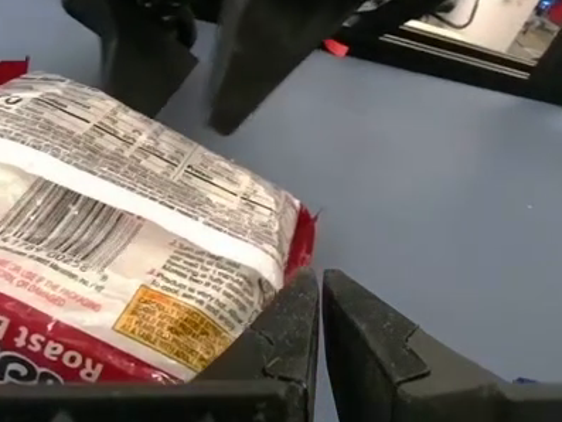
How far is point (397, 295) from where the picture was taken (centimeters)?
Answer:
Estimated at 18.6 centimeters.
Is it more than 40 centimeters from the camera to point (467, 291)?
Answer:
No
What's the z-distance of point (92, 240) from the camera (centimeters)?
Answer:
Around 12.1 centimeters.
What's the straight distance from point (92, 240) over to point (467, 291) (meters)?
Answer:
Around 0.158 meters.
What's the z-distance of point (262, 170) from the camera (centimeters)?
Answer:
Maybe 21.8 centimeters.
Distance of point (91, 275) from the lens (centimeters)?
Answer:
Around 11.4 centimeters.
